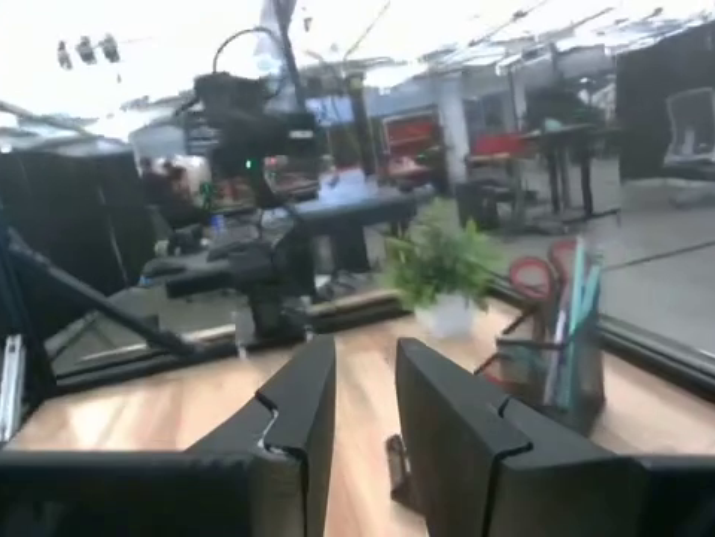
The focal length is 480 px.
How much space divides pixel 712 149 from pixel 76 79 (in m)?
4.763

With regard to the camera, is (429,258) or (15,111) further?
(15,111)

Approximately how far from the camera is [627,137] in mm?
4305

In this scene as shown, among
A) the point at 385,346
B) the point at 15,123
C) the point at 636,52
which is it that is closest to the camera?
the point at 385,346

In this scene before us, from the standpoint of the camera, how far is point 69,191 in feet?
11.018

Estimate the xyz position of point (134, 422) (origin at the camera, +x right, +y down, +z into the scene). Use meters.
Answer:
(-0.278, 0.193, 0.584)

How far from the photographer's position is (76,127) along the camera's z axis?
11.108ft

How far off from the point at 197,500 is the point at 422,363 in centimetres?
6.1

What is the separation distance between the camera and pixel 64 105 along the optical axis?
130.07 inches

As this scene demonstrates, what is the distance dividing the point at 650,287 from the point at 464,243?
292.3cm

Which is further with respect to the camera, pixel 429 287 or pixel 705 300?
pixel 705 300

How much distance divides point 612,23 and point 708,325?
2.831m

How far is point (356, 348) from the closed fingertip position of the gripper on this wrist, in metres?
0.600

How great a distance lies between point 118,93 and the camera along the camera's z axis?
3421mm

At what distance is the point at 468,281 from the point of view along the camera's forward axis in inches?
24.86

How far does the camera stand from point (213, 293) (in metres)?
1.186

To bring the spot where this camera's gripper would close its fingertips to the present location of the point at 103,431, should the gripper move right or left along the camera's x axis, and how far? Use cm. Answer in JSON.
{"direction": "left", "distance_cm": 31.5}

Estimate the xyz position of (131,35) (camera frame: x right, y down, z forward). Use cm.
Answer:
(-162.0, -167.4, 335.0)

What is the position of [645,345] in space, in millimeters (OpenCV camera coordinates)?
(302, 81, 530)

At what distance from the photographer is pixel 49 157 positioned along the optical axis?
3285 millimetres

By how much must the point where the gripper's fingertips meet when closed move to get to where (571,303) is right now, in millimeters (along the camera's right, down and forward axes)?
(181, 11, 321)

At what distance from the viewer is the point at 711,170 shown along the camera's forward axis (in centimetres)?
392.5

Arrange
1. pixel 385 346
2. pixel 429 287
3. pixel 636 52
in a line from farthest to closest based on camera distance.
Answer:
pixel 636 52, pixel 385 346, pixel 429 287

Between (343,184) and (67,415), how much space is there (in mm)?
919

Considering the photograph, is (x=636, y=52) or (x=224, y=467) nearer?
(x=224, y=467)

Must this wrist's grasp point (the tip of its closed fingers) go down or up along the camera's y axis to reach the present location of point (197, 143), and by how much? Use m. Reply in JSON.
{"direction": "up", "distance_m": 0.179}

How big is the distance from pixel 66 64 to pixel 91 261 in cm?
140.2
